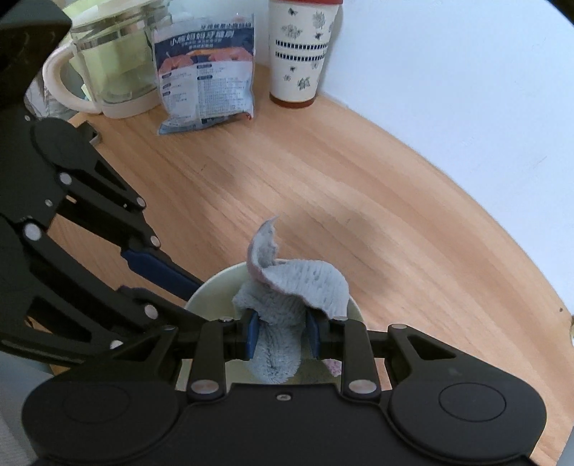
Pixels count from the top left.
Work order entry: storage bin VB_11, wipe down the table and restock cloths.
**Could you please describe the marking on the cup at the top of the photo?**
It has a repeating pattern of small dark motifs on a white background.

**What is the distance between the camera and the spot at x=125, y=401 in centimeters?**
4.5 centimetres

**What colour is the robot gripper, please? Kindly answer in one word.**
Black

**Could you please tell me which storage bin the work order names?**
Storage bin VB_11

**Depth ordering question: the blue printed packet @ x=206, y=76 in front of the spot at x=180, y=324 relative to the camera?**
No

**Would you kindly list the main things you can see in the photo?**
A black gripper, a cloth, a round white container, a packet, a patterned cup and a glass-like mug or jug.

**how far away is the spot at x=446, y=441 from the camera in this shot
(Unit: centimeters)**
3.4 centimetres

